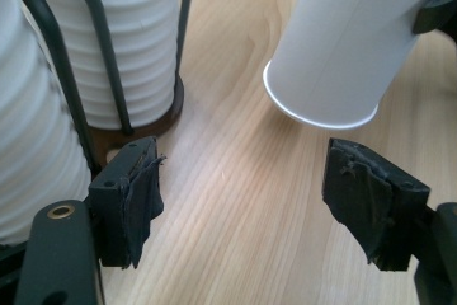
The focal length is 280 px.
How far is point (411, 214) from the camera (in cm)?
6.7
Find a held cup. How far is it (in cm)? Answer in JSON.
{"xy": [339, 57], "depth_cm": 16.6}
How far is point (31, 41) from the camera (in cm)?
9.9
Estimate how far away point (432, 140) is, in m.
0.277
